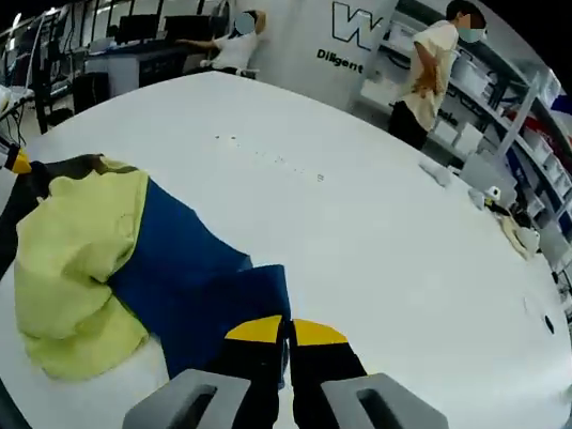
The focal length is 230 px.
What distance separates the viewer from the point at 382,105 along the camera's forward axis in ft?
5.360

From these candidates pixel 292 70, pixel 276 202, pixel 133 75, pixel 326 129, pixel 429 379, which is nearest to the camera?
pixel 429 379

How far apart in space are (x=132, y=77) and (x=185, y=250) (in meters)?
2.178

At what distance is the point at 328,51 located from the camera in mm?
1976

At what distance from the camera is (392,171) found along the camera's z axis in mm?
560

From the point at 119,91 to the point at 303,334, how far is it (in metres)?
2.515

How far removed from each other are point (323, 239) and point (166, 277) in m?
0.212

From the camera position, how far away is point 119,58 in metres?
1.286

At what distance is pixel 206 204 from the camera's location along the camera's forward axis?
11.89 inches

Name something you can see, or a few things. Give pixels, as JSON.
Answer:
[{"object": "garment", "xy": [99, 251]}]

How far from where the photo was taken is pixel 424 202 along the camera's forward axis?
1.629ft

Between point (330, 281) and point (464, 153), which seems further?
point (464, 153)

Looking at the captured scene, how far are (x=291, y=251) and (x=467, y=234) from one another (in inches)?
20.42

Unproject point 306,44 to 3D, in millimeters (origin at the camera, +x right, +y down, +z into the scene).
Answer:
(234, -1889, 1982)

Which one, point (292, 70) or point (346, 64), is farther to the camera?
point (292, 70)

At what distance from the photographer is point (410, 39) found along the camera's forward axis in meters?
1.232

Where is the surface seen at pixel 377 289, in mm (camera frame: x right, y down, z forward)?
(125, 101, 276)

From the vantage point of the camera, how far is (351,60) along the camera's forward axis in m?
1.962
